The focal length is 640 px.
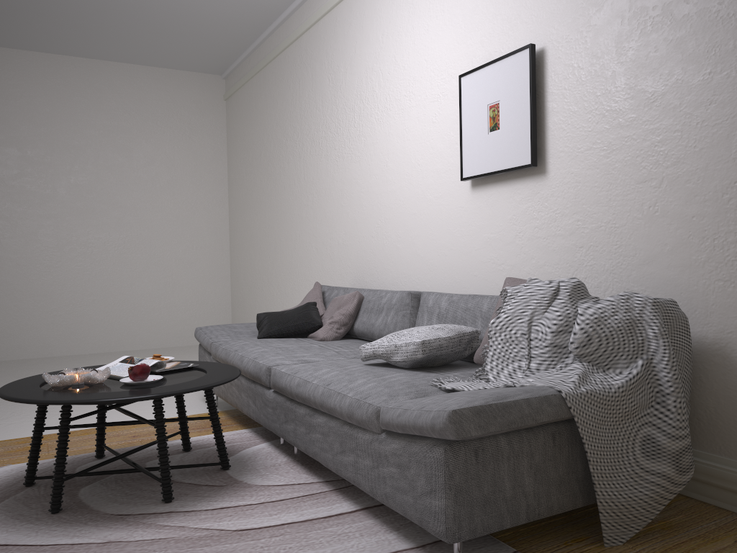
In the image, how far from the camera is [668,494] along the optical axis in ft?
6.71

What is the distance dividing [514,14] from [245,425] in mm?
2623

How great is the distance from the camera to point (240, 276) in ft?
24.2

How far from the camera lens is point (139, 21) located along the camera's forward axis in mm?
5927

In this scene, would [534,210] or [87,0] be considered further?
[87,0]

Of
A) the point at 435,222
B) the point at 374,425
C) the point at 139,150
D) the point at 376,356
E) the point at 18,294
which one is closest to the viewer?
the point at 374,425

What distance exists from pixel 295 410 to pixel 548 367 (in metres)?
1.13

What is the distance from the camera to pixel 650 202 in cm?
252

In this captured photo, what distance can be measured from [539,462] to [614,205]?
123 centimetres

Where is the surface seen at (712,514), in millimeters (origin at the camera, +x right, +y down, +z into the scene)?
(1112, 829, 2228)

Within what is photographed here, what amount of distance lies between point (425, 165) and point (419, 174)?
89 millimetres

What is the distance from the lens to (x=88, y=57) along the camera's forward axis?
6.90 metres

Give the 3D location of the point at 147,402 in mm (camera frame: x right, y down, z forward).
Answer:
(-1676, 856, 4344)

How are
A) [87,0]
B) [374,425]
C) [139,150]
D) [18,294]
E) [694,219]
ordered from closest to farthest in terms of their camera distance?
[374,425]
[694,219]
[87,0]
[18,294]
[139,150]

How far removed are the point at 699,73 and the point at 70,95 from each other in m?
6.56

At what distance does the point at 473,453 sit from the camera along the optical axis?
5.99 ft

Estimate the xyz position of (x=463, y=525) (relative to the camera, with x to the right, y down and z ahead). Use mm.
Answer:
(196, 705, 1807)

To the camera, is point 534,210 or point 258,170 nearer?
point 534,210

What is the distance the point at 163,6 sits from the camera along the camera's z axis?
5.61m

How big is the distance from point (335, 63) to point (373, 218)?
1.39 meters

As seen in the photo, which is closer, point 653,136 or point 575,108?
point 653,136

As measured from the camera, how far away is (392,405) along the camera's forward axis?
2.06 metres

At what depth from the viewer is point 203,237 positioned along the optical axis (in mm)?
7565
